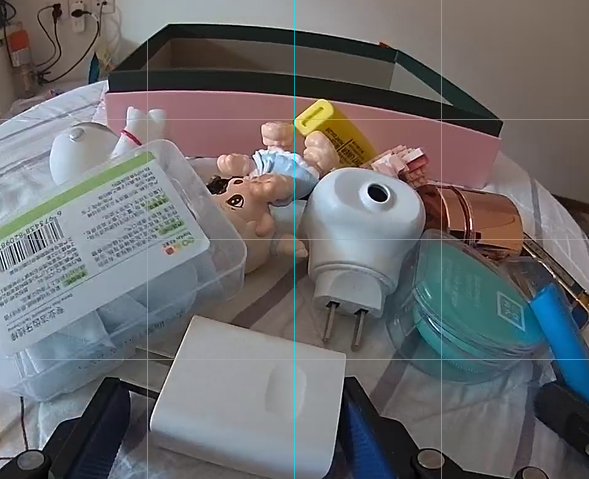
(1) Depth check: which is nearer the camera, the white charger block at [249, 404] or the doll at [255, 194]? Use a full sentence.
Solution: In this photo, of the white charger block at [249, 404] and the doll at [255, 194], the one closer to the camera is the white charger block.
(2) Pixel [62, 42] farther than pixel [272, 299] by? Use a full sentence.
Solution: Subtracting the depth of pixel [272, 299] from that of pixel [62, 42] gives 910 mm.
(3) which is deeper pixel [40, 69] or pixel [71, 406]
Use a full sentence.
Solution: In this photo, of pixel [40, 69] and pixel [71, 406], the more distant one is pixel [40, 69].
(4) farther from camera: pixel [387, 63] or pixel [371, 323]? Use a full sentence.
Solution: Of pixel [387, 63] and pixel [371, 323], the one farther from the camera is pixel [387, 63].
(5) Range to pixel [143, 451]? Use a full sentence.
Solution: The camera sees pixel [143, 451] at a depth of 96 mm.
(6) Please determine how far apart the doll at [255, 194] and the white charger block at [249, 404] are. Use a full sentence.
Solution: The segment joining the doll at [255, 194] and the white charger block at [249, 404] has a length of 87 mm.
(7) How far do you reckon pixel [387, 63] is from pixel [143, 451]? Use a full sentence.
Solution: As the crow flies, pixel [387, 63] to pixel [143, 451] is 479 mm.
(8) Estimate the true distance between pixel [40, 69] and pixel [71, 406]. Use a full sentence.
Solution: In the real scene, pixel [40, 69] and pixel [71, 406] are separated by 1486 mm, point to point.
